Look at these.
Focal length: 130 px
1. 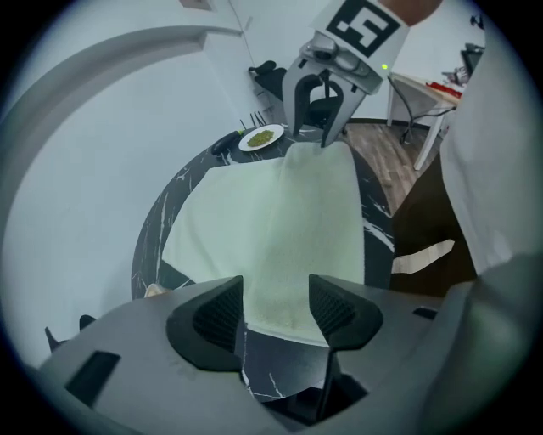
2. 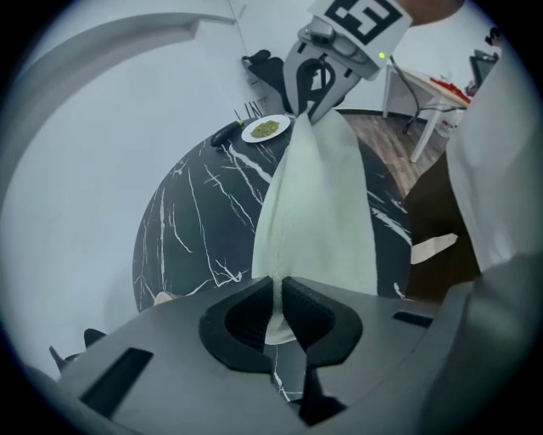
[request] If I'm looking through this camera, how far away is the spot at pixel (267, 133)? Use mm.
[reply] 328 mm
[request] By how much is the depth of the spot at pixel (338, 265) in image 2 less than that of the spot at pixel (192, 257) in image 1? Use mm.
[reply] 93 mm
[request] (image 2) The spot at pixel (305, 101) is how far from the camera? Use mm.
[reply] 144 mm
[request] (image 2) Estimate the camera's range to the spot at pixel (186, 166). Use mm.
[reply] 419 mm
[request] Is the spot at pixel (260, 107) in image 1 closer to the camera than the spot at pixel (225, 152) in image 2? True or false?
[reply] false
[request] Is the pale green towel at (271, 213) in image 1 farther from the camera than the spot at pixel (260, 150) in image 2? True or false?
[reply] false
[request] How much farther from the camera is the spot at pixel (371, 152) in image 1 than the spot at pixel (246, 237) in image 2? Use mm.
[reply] 856 mm
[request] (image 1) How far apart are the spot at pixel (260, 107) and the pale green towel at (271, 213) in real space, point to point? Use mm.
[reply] 1612 mm
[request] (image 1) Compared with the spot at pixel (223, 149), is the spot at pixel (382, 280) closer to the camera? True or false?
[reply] true
